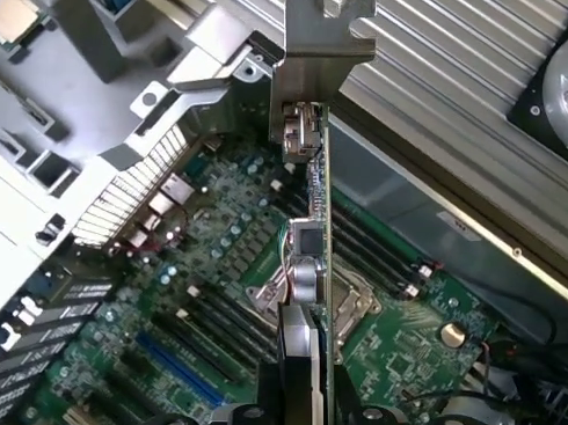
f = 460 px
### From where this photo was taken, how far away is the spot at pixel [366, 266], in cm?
40.5 centimetres

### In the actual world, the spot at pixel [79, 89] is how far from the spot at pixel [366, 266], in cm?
31.8 centimetres

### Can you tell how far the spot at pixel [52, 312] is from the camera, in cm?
30.2 centimetres

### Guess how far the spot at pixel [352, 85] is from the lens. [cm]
45.4 centimetres

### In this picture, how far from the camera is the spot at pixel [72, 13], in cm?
32.1 centimetres

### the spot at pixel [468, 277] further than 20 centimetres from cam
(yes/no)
yes

